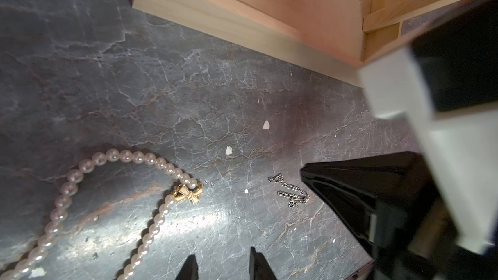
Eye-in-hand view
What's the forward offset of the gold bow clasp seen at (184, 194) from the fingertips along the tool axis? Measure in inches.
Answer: 2.3 inches.
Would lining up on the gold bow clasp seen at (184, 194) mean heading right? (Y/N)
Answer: N.
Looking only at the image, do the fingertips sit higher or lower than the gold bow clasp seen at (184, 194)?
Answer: Lower.
